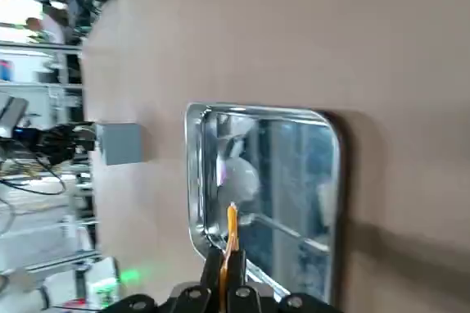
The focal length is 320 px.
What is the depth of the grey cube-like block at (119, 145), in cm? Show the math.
Real span ≈ 8.9 cm
Edge pixels: (118, 123), (120, 163)
Span in pixels = sqrt((120 - 118)^2 + (163 - 123)^2) = 40 px
Depth = focal length * real span / span in pixels = 320 * 8.9 / 40 = 71.2 cm
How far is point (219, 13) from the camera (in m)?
0.371
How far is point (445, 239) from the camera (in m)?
0.174
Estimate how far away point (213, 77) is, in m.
0.399
